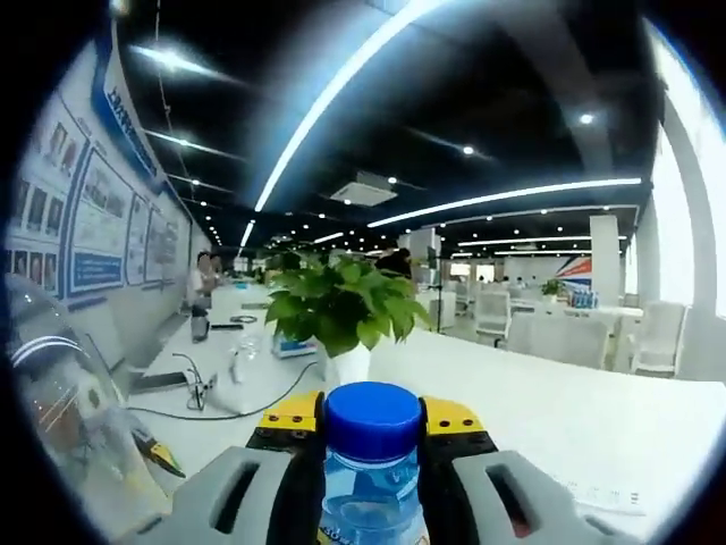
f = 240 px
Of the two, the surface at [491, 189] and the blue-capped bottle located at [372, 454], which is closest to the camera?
The blue-capped bottle located at [372, 454], it seems.

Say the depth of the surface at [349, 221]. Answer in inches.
Roughly 206.5in from the viewpoint.

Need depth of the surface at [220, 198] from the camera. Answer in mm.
It's 4205mm away.

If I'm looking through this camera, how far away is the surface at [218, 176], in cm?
Approximately 337.2cm.

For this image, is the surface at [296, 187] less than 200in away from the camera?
Yes.

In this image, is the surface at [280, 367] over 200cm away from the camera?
No.

